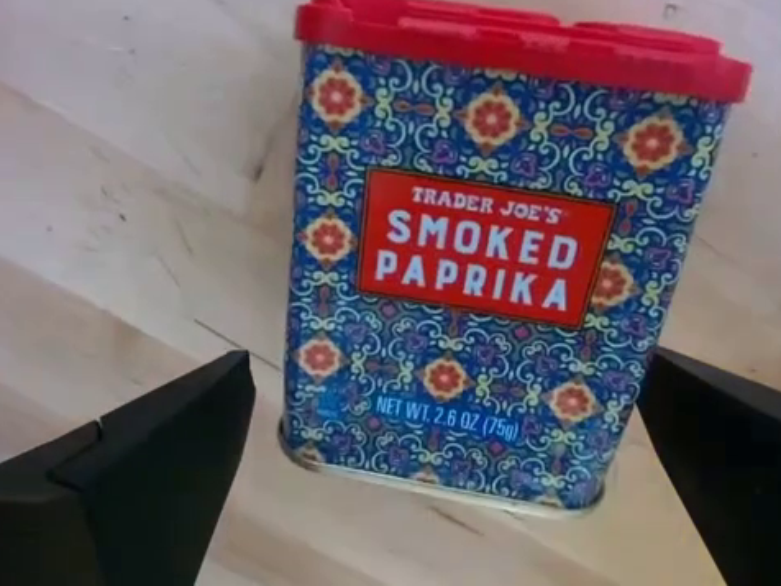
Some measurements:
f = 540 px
Prompt: What's the left-right, up-down, front-back correction to get the jaws on the blue-and-red patterned paprika tin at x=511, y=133 (centimetres)? Use a full sentence.
Response: In the end effector's own frame, reaching the blue-and-red patterned paprika tin takes a move of 0.4 cm right, 5.0 cm up and 1.7 cm back.

